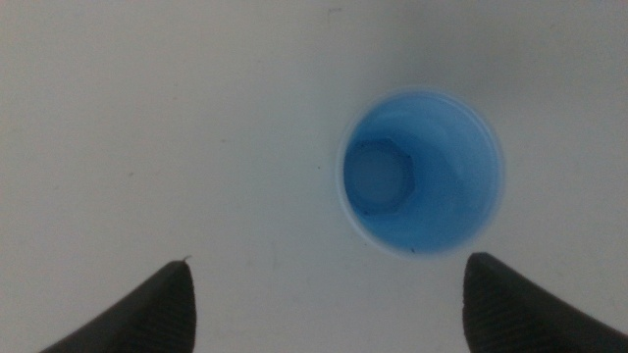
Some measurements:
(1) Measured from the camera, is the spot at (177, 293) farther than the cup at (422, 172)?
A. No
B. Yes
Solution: A. No
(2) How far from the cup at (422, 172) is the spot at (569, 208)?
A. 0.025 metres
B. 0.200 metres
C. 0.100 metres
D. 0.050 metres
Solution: C. 0.100 metres
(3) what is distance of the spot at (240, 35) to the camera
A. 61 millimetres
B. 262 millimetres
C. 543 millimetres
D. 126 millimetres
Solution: B. 262 millimetres
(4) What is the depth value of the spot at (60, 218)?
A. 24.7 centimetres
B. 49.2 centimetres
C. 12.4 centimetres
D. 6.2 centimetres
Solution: A. 24.7 centimetres
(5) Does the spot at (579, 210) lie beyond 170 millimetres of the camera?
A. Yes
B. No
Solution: A. Yes
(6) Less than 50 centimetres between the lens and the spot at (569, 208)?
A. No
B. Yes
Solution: B. Yes
